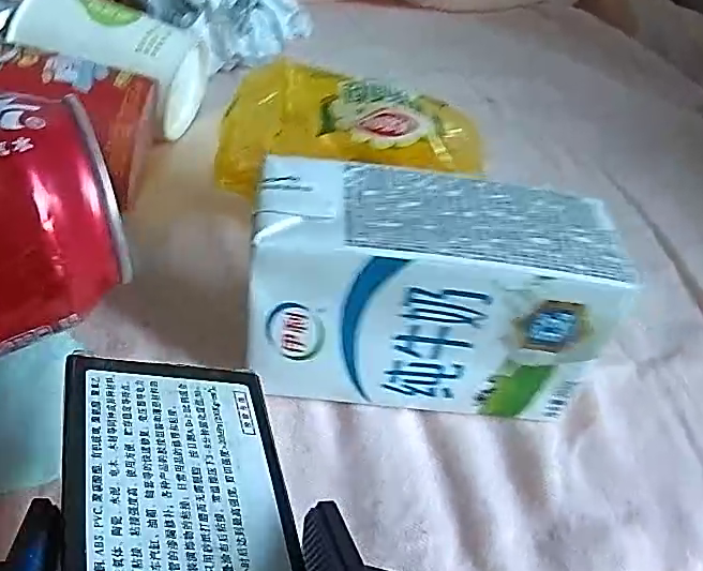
- point column 282, row 337 camera range: 18.6 centimetres
- point column 258, row 442 distance from lens: 12.8 centimetres
- depth to point column 491, row 339: 18.6 centimetres
- distance camera to point column 177, row 77: 27.1 centimetres
